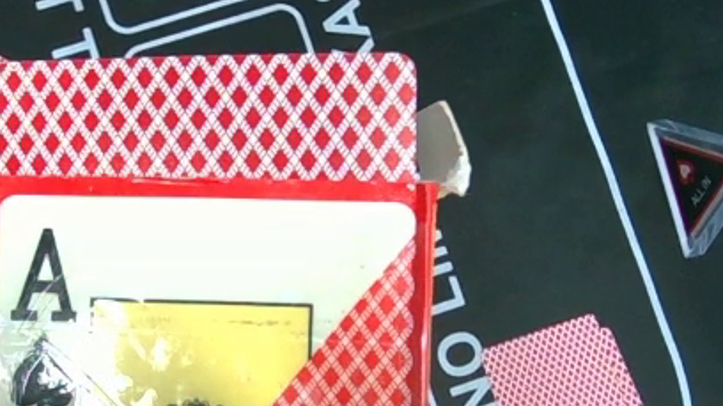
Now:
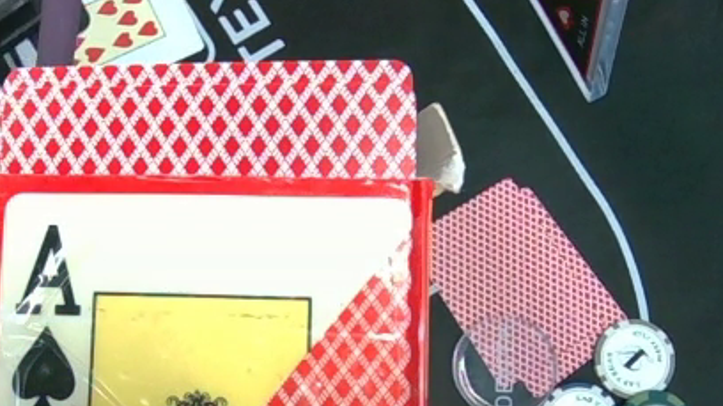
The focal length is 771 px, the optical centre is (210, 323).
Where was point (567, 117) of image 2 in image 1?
[661, 267]
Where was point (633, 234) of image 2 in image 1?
[698, 396]
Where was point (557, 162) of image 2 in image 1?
[641, 308]
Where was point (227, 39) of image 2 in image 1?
hidden
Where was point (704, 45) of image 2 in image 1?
out of view
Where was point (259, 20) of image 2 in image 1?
hidden
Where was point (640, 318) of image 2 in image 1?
out of view
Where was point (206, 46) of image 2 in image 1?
hidden
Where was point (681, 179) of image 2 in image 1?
out of view
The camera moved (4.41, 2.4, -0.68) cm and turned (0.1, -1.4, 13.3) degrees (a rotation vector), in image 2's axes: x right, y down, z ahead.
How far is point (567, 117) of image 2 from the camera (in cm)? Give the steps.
Match in image 1: (661, 267)
Lens distortion: small
With the camera's turn undone = (661, 267) rotated by (-0.1, 1.4, -13.3) degrees = (661, 162)
Parallax in x = 661 - 567 = 94 px
Pixels from centre = 661 - 210 = 451 px
Depth = (focal length * move right - pixels from centre * move ahead) / parallax = (771 * 4.41 - 451 * (-0.68)) / 94 = (3400.11 - (-306.68)) / 94 = 3706.79 / 94 = 39.4 cm
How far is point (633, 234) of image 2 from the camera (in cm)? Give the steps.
Match in image 1: (698, 396)
Lens distortion: small
With the camera's turn undone = (698, 396) rotated by (-0.1, 1.4, -13.3) degrees = (729, 280)
Parallax in x = 729 - 633 = 96 px
Pixels from centre = 729 - 210 = 519 px
Depth = (focal length * move right - pixels from centre * move ahead) / parallax = (771 * 4.41 - 519 * (-0.68)) / 96 = (3400.11 - (-352.92)) / 96 = 3753.03 / 96 = 39.1 cm
